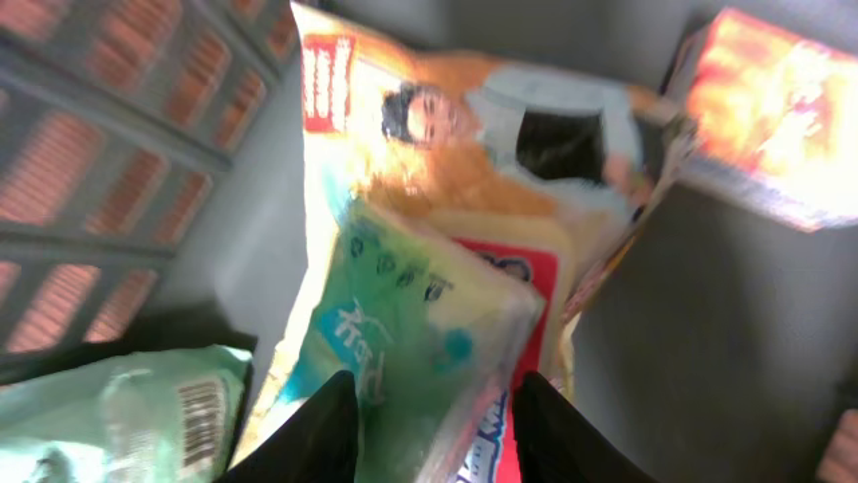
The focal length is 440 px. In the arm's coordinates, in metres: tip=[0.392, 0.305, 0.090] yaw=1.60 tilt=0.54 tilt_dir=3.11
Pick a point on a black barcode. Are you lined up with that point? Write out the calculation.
Black barcode: pixel (201, 395)
Spot straight below the gripper: (422, 348)
Error right in the picture ≈ -0.070 m
Error up in the picture ≈ -0.012 m
Picture right, in the arm's axes = (cos(yaw), sin(yaw)) = (cos(1.60), sin(1.60)) = (-0.029, 1.000)
Picture up, in the arm's axes = (-sin(yaw), cos(yaw)) = (-1.000, -0.029)
Move = error right × picture right + error up × picture up = -0.070 × (-0.029, 1.000) + (-0.012) × (-1.000, -0.029) = (0.014, -0.070) m
New position = tip + move = (0.392, 0.305) + (0.014, -0.070) = (0.406, 0.235) m
Distance to move = √(0.014² + (-0.070)²) = 0.071 m
Lined up (within 0.02 m)? 0.071 ≥ 0.02, so no
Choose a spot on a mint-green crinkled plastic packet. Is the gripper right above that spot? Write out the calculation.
Mint-green crinkled plastic packet: pixel (126, 417)
Spot straight below the gripper: (422, 348)
Error right in the picture ≈ -0.081 m
Error up in the picture ≈ -0.013 m
Picture right, in the arm's axes = (cos(yaw), sin(yaw)) = (cos(1.60), sin(1.60)) = (-0.029, 1.000)
Picture up, in the arm's axes = (-sin(yaw), cos(yaw)) = (-1.000, -0.029)
Move = error right × picture right + error up × picture up = -0.081 × (-0.029, 1.000) + (-0.013) × (-1.000, -0.029) = (0.015, -0.081) m
New position = tip + move = (0.392, 0.305) + (0.015, -0.081) = (0.407, 0.224) m
Distance to move = √(0.015² + (-0.081)²) = 0.082 m
Lined up (within 0.02 m)? 0.082 ≥ 0.02, so no
